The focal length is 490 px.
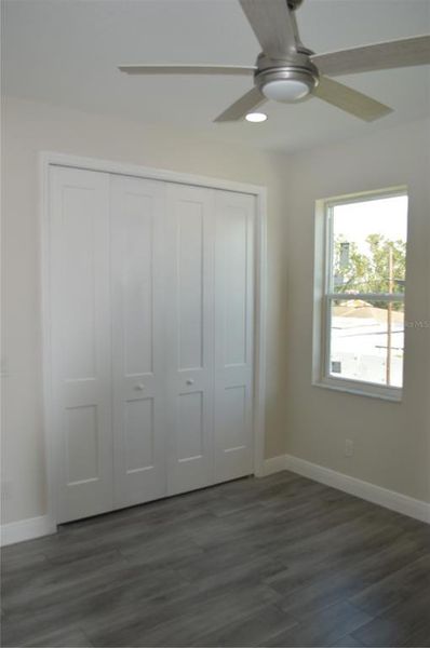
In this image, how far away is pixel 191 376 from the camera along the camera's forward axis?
3.74 metres

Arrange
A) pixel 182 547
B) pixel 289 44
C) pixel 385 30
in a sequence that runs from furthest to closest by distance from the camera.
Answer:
1. pixel 182 547
2. pixel 385 30
3. pixel 289 44

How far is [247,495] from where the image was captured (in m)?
3.77

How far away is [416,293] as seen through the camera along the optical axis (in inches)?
131

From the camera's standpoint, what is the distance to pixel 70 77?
8.59ft

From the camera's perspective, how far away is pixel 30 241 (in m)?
2.98

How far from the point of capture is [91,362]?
3258 millimetres

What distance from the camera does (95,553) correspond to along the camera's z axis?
2910mm

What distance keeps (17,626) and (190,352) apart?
2.00m

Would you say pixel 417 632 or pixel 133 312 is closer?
pixel 417 632

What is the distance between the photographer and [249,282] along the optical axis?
401 centimetres

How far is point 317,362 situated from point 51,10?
304cm

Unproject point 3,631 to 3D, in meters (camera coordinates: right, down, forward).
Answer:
(-0.96, 1.40, 2.25)

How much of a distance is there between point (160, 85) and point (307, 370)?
96.8 inches

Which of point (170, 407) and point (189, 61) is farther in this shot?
point (170, 407)

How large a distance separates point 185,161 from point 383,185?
1425 mm

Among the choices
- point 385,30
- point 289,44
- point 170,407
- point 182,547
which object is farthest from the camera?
point 170,407

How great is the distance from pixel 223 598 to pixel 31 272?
211 centimetres

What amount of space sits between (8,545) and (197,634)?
1.38 meters

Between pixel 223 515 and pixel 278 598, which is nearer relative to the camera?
pixel 278 598

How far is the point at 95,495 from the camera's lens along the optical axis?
3.34 m

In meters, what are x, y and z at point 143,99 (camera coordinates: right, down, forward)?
(-0.43, -1.33, 2.93)

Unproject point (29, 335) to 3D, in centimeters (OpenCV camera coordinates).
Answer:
(-113, 7, 301)
